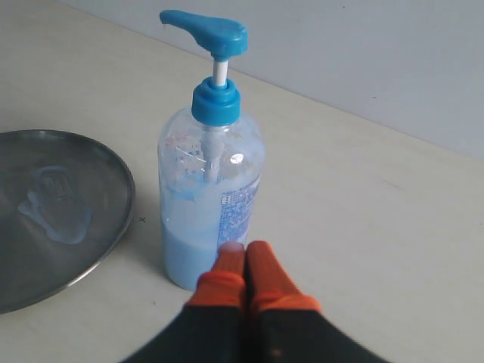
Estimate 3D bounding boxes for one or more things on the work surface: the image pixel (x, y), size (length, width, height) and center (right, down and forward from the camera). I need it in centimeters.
- blue pump bottle: [211, 153]; [7.8, 5.0, 26.0]; [-2.6, 0.6, 30.5] cm

